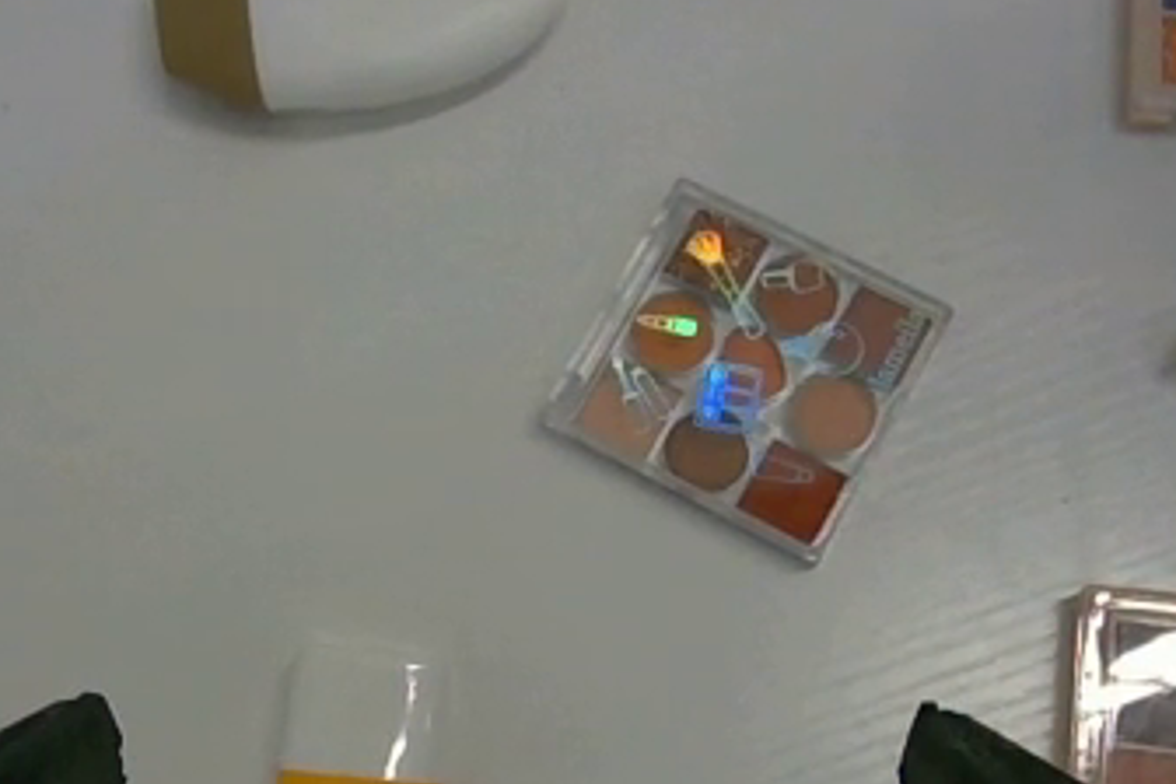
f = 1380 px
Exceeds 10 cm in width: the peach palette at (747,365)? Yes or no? no
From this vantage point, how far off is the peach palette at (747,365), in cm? about 31.4 cm
